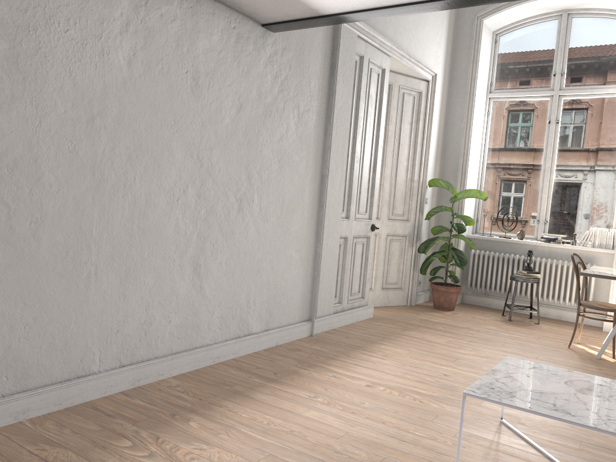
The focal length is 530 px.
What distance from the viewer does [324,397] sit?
131 inches

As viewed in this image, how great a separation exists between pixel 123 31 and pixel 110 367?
1907 millimetres

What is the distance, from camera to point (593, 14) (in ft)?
21.8

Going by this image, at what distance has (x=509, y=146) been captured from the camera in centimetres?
724

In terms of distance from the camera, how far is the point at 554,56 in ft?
22.6

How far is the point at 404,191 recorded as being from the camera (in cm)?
658

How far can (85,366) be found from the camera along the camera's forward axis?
296cm

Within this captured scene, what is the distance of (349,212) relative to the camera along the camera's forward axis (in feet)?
17.4

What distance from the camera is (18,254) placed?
2590 millimetres

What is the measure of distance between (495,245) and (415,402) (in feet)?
14.0

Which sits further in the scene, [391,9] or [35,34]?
[391,9]

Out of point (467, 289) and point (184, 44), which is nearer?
point (184, 44)

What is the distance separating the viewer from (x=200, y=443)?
258 cm

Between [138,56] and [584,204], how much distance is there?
19.1ft

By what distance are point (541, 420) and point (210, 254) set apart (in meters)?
2.36

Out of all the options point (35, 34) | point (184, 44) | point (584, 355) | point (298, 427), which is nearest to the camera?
point (35, 34)

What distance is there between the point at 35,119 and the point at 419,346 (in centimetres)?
356

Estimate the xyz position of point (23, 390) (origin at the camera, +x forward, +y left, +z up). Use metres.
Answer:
(2.68, 1.43, -0.78)

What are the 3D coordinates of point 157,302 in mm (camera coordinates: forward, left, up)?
(3350, 943, -423)

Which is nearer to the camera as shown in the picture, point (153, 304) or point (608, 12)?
point (153, 304)

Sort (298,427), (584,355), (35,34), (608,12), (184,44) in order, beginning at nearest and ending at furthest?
1. (35,34)
2. (298,427)
3. (184,44)
4. (584,355)
5. (608,12)

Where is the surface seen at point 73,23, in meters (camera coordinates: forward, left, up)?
(2.70, 1.19, 1.07)

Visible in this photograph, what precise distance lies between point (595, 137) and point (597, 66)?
88 cm
